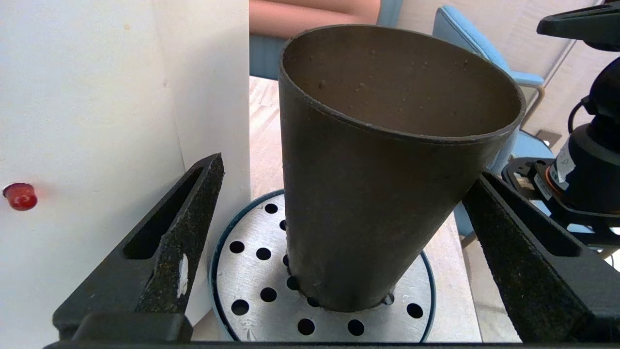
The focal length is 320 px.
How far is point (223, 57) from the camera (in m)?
0.130
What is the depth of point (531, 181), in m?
0.404
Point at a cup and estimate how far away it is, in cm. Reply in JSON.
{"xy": [378, 194], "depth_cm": 9.0}
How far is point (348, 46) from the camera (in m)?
0.119
